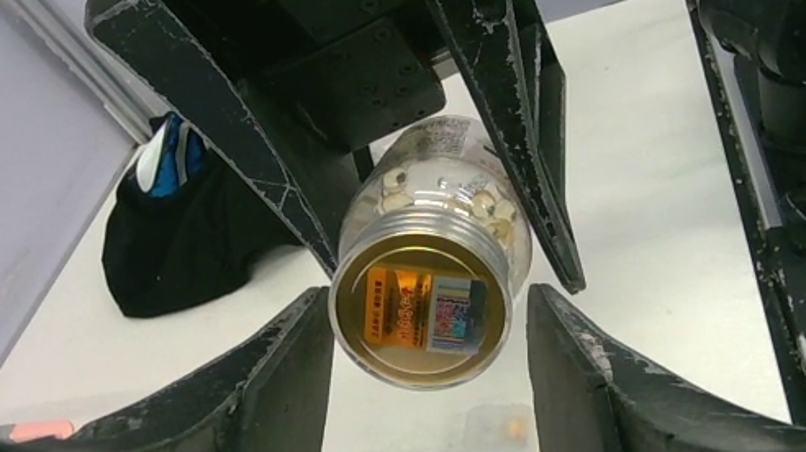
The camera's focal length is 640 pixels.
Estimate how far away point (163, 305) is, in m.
0.587
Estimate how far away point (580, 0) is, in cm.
70.9
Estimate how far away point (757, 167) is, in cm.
42.8
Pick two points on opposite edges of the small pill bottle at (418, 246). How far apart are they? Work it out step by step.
Physical size: about 4.5 cm
Edges: (345, 222), (524, 281)
Apparent size = sqrt((524 - 345)^2 + (281 - 222)^2) = 188 px
